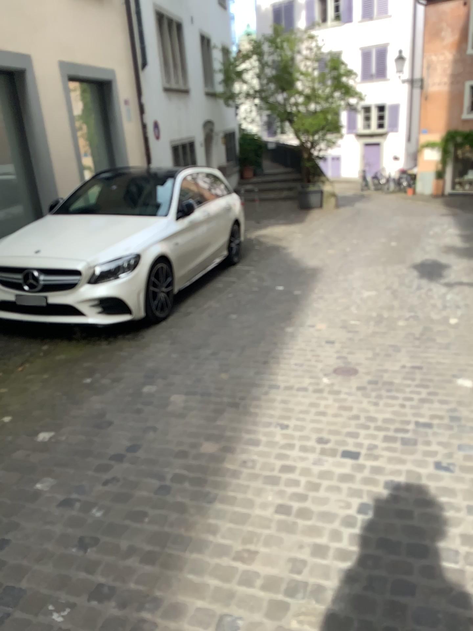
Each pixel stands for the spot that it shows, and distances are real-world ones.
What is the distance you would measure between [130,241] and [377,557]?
3.67 metres

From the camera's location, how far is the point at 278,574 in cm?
195

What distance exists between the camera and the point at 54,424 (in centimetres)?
323

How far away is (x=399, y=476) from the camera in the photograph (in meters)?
2.49

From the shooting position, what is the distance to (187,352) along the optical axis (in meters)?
4.29

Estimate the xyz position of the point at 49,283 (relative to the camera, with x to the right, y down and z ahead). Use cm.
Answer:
(-163, -22, 455)

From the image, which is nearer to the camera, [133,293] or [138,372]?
[138,372]

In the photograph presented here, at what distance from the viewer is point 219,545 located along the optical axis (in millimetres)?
2121

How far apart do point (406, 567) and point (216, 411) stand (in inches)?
61.0

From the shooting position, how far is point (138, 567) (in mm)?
2035

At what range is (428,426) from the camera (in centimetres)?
291

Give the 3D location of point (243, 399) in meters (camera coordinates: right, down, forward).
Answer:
(0.06, 0.59, 3.39)

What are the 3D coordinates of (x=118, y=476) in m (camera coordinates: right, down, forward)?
(-0.59, 0.85, 2.64)

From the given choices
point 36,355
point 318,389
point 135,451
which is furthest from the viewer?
point 36,355

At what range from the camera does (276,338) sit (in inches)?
177

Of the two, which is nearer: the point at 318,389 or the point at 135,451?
the point at 135,451

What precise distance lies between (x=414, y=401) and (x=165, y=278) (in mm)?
2653

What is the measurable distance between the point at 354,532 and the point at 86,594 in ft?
3.52

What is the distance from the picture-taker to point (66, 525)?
230 cm

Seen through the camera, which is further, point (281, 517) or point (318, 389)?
point (318, 389)

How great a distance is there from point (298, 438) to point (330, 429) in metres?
0.21

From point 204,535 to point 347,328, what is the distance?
2.81 meters

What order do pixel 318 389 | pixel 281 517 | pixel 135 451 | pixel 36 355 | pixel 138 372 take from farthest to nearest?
pixel 36 355
pixel 138 372
pixel 318 389
pixel 135 451
pixel 281 517
